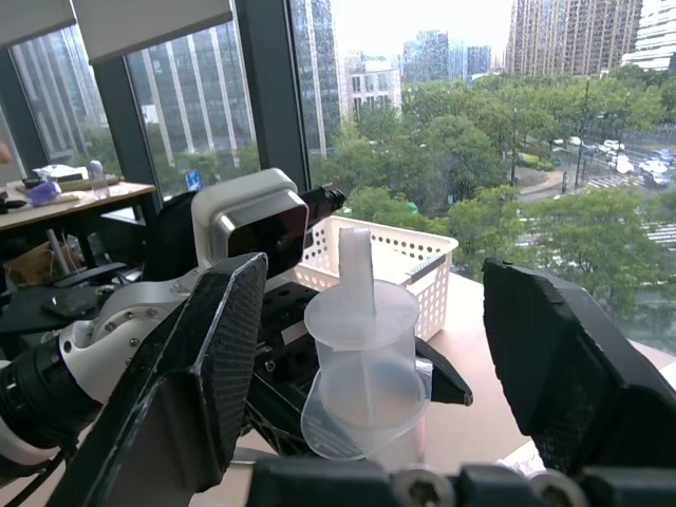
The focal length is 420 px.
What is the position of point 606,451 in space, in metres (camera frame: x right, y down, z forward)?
(0.042, 0.030, 0.064)

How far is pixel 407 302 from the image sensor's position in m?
0.133

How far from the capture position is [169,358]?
2.47 inches

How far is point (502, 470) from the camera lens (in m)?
0.053

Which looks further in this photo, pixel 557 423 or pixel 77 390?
pixel 77 390

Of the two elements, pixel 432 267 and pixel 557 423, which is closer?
pixel 557 423

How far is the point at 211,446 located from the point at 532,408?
0.057 meters

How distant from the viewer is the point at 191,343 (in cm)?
6.4

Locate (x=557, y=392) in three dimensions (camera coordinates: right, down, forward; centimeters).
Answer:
(3.8, 2.3, 7.1)

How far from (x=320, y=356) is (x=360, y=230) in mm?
42

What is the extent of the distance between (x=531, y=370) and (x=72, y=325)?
0.805ft

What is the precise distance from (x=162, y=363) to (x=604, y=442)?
0.068m

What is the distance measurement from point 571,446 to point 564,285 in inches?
1.09

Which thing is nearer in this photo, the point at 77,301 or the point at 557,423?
the point at 557,423

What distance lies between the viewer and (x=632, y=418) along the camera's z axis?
0.060 metres

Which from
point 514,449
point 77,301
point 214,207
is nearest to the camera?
point 214,207

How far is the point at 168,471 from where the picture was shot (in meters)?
0.063

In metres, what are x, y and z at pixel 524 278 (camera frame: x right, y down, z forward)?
(0.038, 0.004, 0.082)

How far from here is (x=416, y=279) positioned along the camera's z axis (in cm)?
45.3

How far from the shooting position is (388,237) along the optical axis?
1.876 feet

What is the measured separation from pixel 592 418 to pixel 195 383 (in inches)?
2.35

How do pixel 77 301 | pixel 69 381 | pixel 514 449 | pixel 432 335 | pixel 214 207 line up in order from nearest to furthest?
pixel 214 207, pixel 69 381, pixel 514 449, pixel 432 335, pixel 77 301

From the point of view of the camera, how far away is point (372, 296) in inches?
5.07
